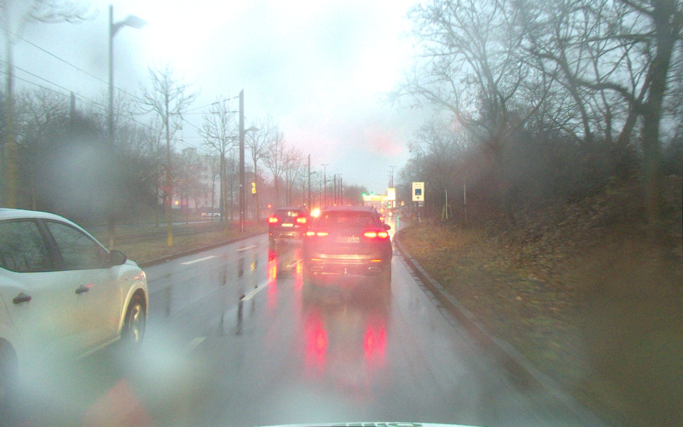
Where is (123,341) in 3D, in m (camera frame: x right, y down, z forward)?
(-2.18, 1.23, 5.62)

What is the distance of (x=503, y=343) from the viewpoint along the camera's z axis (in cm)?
628

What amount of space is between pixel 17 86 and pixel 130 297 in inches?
292

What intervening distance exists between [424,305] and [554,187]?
14.1 m

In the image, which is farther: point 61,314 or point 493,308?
point 493,308

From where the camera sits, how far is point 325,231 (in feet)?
36.1

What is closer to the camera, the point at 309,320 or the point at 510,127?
the point at 309,320

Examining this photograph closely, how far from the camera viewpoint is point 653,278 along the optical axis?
8.32 metres

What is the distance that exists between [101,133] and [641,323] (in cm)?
4042

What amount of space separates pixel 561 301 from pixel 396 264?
3392 millimetres

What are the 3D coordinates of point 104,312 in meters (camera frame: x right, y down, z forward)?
(-2.15, 0.86, 5.09)

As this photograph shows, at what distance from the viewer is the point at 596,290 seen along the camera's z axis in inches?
334

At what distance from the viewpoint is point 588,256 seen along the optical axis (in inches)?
460

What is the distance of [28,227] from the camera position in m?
4.40

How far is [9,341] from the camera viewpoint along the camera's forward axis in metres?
3.77

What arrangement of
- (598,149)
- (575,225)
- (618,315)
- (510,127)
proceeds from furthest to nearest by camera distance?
(510,127), (598,149), (575,225), (618,315)

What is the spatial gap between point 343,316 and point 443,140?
1755 inches

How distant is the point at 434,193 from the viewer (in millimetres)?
53994

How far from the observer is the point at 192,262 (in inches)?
659

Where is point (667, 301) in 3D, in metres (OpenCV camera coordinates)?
(3.95, 1.07, 7.08)

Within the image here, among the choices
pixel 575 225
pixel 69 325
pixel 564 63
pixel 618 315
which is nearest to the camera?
pixel 69 325

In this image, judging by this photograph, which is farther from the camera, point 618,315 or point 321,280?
point 321,280

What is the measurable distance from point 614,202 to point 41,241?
10.9 m
